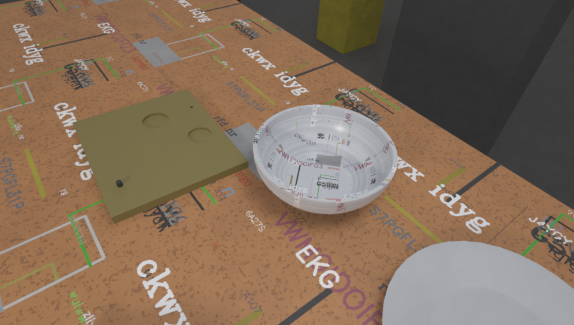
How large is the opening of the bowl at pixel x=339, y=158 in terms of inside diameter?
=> 15 centimetres.
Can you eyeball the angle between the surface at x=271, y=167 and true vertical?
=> 44 deg.
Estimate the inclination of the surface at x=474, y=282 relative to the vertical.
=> 68 deg.
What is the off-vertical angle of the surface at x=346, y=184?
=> 90 deg.
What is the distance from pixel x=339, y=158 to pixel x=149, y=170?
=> 23 centimetres.
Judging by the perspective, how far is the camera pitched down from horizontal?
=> 44 deg.
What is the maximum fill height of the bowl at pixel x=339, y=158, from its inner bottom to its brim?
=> 5 centimetres.
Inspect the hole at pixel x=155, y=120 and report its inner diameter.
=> 3 centimetres.
